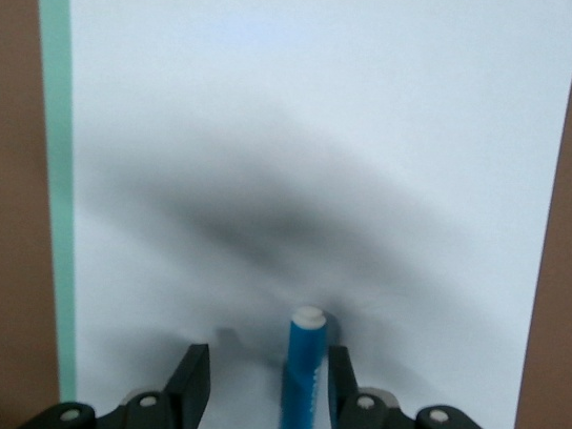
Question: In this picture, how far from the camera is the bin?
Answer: can't see any bin

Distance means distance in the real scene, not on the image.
Question: How far apart, point to point, are the spot at pixel <492, 314> and the spot at pixel <389, 68>?
Answer: about 12.1 centimetres

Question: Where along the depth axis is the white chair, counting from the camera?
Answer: not in view

Question: How far away does the spot at pixel <88, 311> sit from the point where this was shot?
Answer: about 18.7 centimetres

Question: Give the pixel coordinates of the blue marker.
Answer: <302, 389>

